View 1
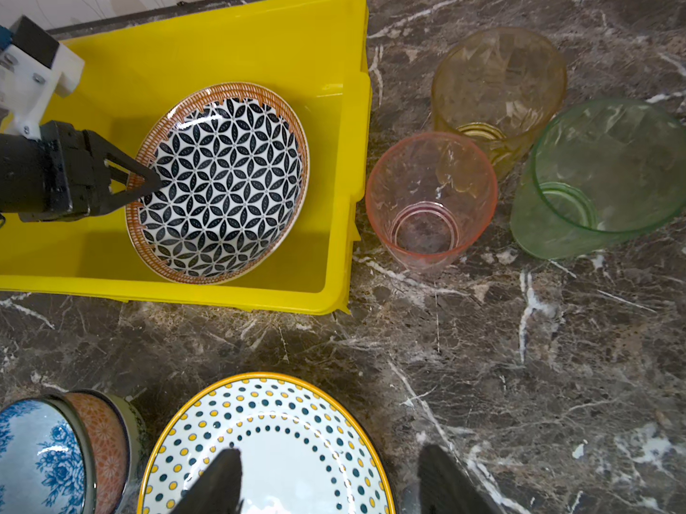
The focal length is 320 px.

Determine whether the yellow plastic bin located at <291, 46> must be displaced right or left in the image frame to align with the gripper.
Right
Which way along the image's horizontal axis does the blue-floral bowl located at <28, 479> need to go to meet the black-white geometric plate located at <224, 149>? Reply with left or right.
Right
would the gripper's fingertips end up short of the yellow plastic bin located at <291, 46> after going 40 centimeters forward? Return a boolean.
False
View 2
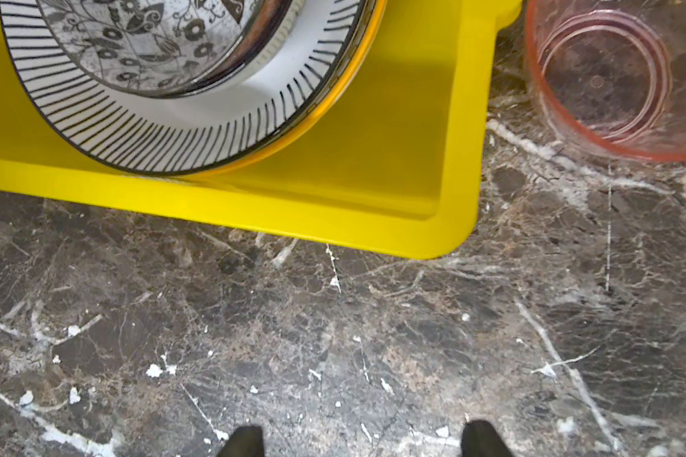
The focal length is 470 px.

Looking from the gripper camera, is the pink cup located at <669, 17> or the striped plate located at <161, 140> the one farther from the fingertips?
The pink cup
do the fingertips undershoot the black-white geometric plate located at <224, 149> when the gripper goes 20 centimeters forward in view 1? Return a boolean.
True
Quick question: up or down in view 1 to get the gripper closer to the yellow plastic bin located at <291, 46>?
Up
